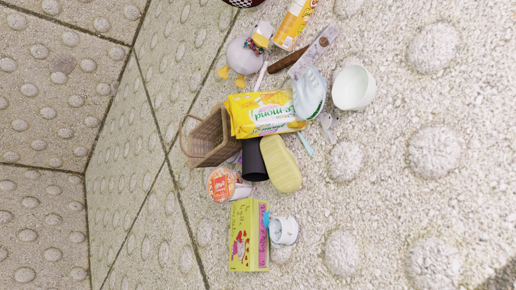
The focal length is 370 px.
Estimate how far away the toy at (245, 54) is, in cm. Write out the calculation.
Opposite edges: (268, 21), (236, 85)
Actual size: about 25.1 cm
Apparent size = sqrt((268 - 236)^2 + (85 - 21)^2) = 72 px
Distance from the camera = focal length * actual size / apparent size = 370 * 25.1 / 72 = 129.0 cm
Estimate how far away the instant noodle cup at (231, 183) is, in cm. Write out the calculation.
Opposite edges: (205, 185), (252, 185)
Actual size: about 15.6 cm
Apparent size = 252 - 205 = 47 px
Distance from the camera = focal length * actual size / apparent size = 370 * 15.6 / 47 = 122.8 cm
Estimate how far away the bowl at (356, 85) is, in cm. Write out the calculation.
Opposite edges: (353, 64), (353, 110)
Actual size: about 11.5 cm
Apparent size = 110 - 64 = 46 px
Distance from the camera = focal length * actual size / apparent size = 370 * 11.5 / 46 = 92.5 cm
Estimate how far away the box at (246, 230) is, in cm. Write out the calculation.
Opposite edges: (250, 197), (248, 271)
Actual size: about 23.4 cm
Apparent size = sqrt((250 - 248)^2 + (271 - 197)^2) = 74 px
Distance from the camera = focal length * actual size / apparent size = 370 * 23.4 / 74 = 117.0 cm
